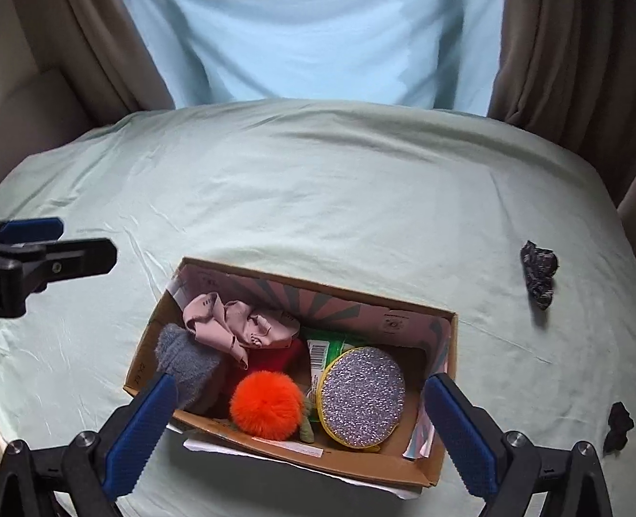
dist pixel [363, 382] to pixel [486, 140] (cm):
56.9
camera range to pixel [349, 232] (cm):
44.3
closest to lens, pixel [363, 382] or pixel [339, 206]:
pixel [363, 382]
true distance pixel [419, 296] to pixel [88, 233] (cm):
67.6
deeper of pixel [419, 296] and pixel [499, 400]:
pixel [419, 296]
straight-line distance pixel [349, 232] to pixel [339, 206] (cm):
6.0
pixel [486, 140] z distance from camera (cm):
53.3
camera depth of pixel [88, 233] (cm):
51.8
